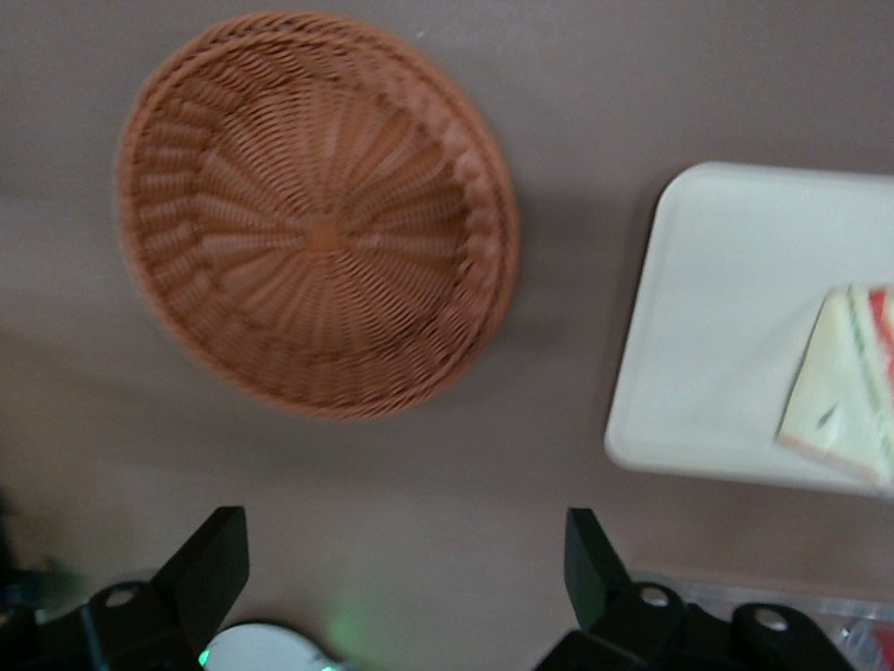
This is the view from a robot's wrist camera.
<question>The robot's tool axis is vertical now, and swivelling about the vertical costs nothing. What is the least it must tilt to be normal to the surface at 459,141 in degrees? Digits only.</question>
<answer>58</answer>
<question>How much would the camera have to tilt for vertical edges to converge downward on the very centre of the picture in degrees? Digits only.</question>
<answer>24</answer>
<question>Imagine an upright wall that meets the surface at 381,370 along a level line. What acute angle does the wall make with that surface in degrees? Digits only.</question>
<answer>41</answer>
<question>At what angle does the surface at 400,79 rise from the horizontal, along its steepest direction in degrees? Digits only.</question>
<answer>61</answer>
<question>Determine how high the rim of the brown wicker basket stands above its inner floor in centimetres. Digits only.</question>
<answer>5</answer>
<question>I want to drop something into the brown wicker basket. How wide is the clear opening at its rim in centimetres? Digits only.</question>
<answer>27</answer>
